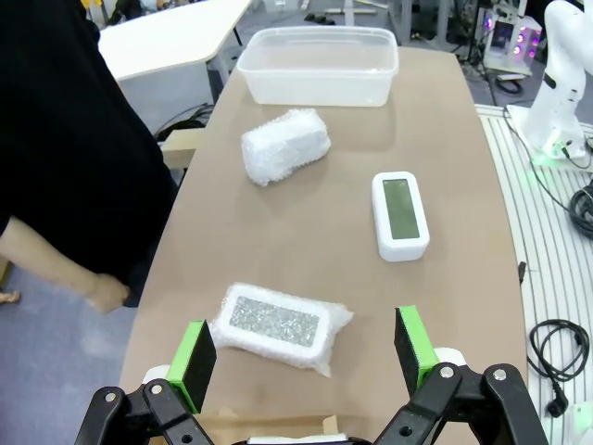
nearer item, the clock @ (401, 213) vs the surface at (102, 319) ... the clock @ (401, 213)
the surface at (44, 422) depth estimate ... 1.186 m
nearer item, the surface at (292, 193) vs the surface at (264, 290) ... the surface at (264, 290)
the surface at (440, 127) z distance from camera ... 0.629 m
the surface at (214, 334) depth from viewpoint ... 0.405 m
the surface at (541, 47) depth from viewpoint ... 2.153 m
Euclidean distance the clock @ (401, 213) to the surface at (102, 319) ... 1.606 m
